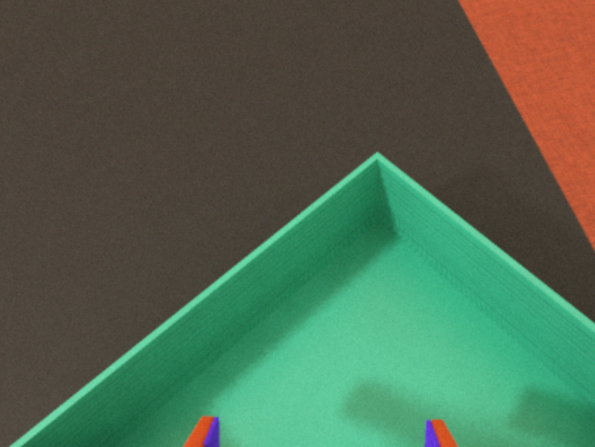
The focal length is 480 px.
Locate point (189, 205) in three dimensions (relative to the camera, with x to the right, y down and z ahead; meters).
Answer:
(-0.064, -0.011, 0.293)

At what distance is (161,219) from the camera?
291mm

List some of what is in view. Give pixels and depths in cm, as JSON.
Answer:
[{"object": "bin", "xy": [362, 386], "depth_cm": 22.3}]

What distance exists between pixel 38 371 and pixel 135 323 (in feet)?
0.17

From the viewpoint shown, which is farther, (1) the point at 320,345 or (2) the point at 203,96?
(2) the point at 203,96

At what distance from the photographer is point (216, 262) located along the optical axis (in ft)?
0.89

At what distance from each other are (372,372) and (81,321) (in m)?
0.16

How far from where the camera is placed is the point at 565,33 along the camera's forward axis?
130.3cm

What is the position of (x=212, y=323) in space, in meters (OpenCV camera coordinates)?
(-0.036, 0.043, 0.213)

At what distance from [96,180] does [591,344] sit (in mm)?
284

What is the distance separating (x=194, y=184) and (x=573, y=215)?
219mm

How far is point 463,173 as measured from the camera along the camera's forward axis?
27.4 centimetres

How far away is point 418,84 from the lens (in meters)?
0.31

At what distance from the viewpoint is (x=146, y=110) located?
0.34 metres

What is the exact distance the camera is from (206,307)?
0.20 meters

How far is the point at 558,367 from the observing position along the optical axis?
203 millimetres
